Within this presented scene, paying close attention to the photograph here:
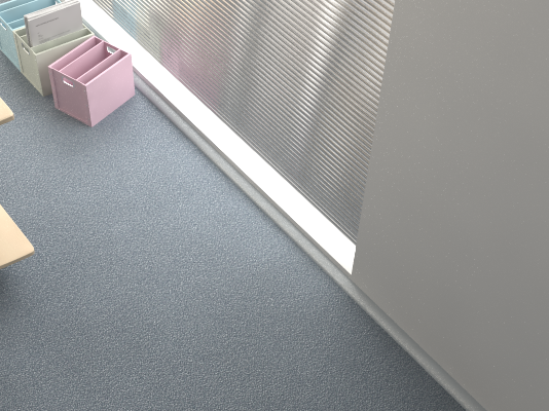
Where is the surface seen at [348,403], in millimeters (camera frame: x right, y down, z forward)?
(216, 580, 2641)

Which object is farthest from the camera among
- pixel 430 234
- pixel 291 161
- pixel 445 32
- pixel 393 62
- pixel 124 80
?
pixel 124 80

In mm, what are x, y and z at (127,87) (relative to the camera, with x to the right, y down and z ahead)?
(-559, -448, 3537)

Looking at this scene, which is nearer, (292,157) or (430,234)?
(430,234)

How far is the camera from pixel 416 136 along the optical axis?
235 cm

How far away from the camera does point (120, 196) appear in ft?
10.5

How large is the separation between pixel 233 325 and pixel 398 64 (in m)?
1.00

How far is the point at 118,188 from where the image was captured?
323cm

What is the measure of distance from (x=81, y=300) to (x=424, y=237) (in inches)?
43.4

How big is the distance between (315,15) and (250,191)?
2.62 feet

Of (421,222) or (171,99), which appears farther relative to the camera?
(171,99)

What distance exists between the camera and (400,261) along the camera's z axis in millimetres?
2653

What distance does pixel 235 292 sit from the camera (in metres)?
2.92

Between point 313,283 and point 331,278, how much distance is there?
64 millimetres

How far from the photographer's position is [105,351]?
8.98 ft

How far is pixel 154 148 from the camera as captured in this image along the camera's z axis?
133 inches

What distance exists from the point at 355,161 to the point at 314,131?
198 millimetres

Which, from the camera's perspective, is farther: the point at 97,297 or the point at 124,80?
the point at 124,80

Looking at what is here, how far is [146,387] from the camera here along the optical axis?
8.70ft

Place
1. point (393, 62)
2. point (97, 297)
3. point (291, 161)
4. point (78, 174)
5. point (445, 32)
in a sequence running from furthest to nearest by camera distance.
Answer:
point (78, 174) → point (291, 161) → point (97, 297) → point (393, 62) → point (445, 32)

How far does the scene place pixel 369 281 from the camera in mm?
2844

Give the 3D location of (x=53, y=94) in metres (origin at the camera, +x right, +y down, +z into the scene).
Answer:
(-0.82, -0.41, 3.47)

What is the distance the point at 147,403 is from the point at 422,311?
2.77 feet
